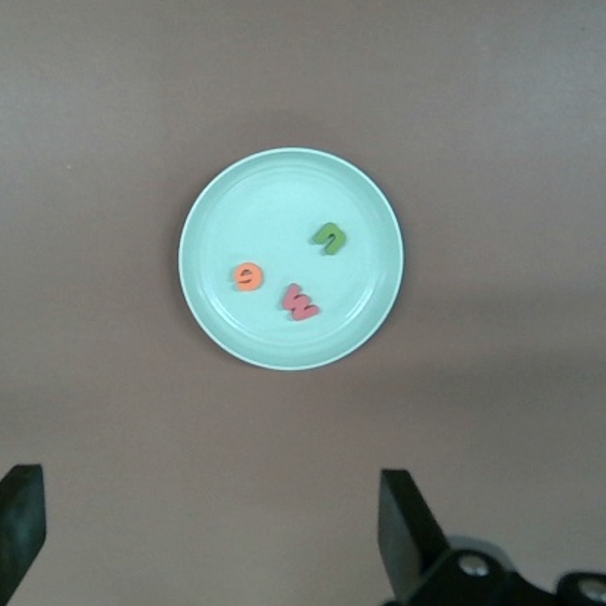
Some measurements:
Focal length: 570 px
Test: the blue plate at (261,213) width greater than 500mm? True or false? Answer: false
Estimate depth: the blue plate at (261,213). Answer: around 20.4in
